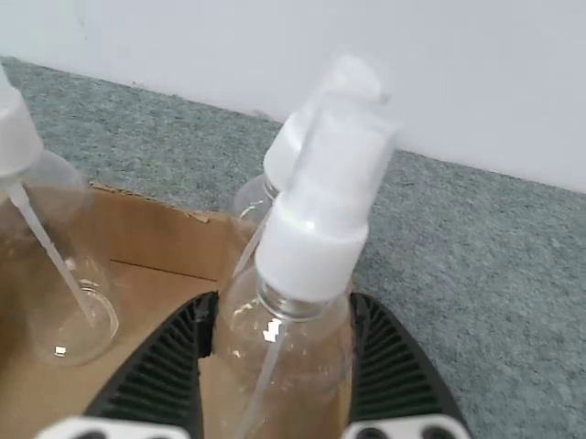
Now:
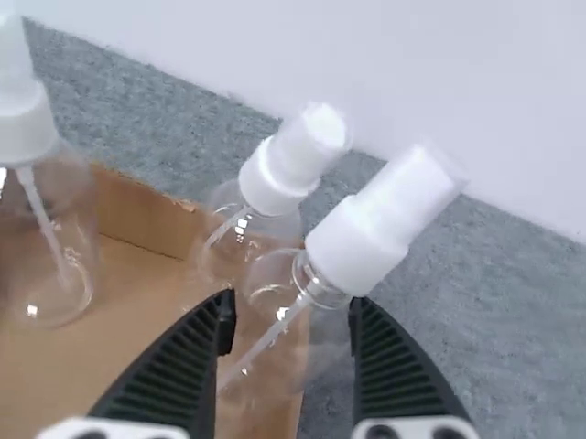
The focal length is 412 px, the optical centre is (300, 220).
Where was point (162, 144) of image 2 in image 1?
[196, 168]
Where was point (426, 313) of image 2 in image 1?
[498, 306]
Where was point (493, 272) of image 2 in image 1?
[563, 253]
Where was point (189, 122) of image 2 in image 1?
[220, 143]
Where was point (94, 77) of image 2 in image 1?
[123, 114]
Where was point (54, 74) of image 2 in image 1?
[85, 117]
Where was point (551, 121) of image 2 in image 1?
out of view
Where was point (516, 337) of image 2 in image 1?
out of view
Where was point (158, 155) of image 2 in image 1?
[194, 180]
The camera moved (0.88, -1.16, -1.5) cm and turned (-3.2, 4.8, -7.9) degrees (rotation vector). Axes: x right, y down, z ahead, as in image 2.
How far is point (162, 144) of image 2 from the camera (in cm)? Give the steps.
In image 1: (196, 168)
Lens distortion: small
Without the rotation = (196, 168) rotated by (3.2, -4.8, 7.9) degrees = (167, 126)
Shift in y = 126 − 144 = -18 px
Pixels from centre = 126 − 220 = -94 px
Depth = (focal length × move down − pixels from centre × move ahead) ÷ shift = (412 × (-1.16) − (-94) × (-1.5)) ÷ (-18) = (-477.92 − 141) ÷ (-18) = -618.92 ÷ (-18) = 34.4 cm
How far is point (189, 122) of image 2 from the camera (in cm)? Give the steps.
In image 1: (220, 143)
Lens distortion: small
Without the rotation = (220, 143) rotated by (3.2, -4.8, 7.9) degrees = (196, 104)
Shift in y = 104 − 122 = -18 px
Pixels from centre = 104 − 220 = -116 px
Depth = (focal length × move down − pixels from centre × move ahead) ÷ shift = (412 × (-1.16) − (-116) × (-1.5)) ÷ (-18) = (-477.92 − 174) ÷ (-18) = -651.92 ÷ (-18) = 36.2 cm
